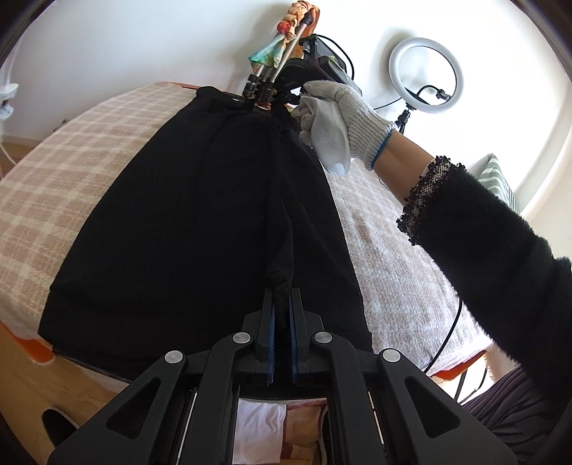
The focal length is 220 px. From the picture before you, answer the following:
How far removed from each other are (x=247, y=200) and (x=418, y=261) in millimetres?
255

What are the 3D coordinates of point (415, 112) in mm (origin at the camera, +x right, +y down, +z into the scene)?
(445, -412, 544)

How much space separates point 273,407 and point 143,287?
42.1 cm

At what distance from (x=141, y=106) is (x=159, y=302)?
0.355 metres

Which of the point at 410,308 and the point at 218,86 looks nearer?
the point at 410,308

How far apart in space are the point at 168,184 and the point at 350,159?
0.623ft

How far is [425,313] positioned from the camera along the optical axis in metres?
0.201

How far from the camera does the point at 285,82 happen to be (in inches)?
10.67

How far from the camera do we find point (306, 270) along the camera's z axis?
16.6cm

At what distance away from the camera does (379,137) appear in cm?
20.0

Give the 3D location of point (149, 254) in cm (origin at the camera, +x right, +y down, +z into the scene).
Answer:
(-8.4, 1.1, 12.2)

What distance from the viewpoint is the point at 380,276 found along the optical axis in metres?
0.211

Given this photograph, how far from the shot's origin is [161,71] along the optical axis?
0.428 meters

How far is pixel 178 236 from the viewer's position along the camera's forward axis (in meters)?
0.142

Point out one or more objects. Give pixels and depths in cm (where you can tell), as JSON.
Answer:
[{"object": "ring light", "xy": [425, 74]}, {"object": "black fuzzy sleeve", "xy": [501, 258]}, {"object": "long black garment", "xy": [186, 222], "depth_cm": 15.3}, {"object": "pink plaid blanket", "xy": [47, 186]}]

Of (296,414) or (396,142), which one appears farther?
(296,414)

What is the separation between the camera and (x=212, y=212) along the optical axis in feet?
0.565

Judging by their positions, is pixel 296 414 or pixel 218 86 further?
pixel 218 86
